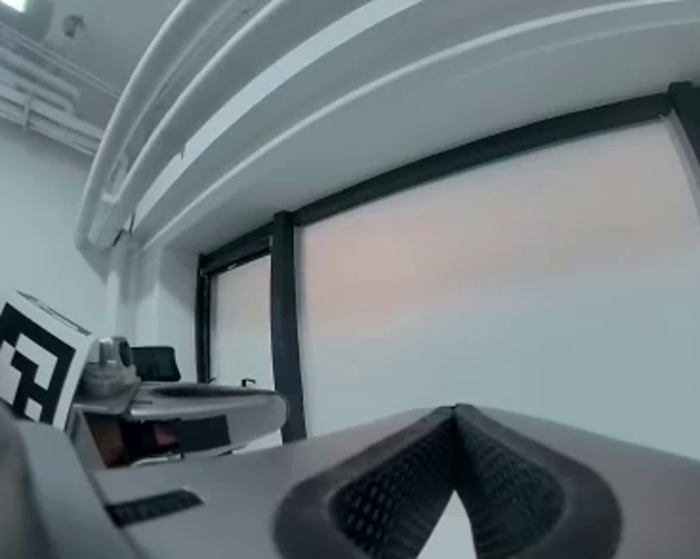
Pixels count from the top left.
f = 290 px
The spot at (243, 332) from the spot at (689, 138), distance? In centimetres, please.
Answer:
roughly 220.3cm
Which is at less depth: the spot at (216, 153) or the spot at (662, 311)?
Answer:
the spot at (662, 311)
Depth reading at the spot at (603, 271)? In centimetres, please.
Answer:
Its depth is about 61.0cm.
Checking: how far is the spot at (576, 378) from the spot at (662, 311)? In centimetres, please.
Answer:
roughly 32.4cm
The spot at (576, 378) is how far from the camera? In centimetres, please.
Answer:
Roughly 63.2cm from the viewpoint.
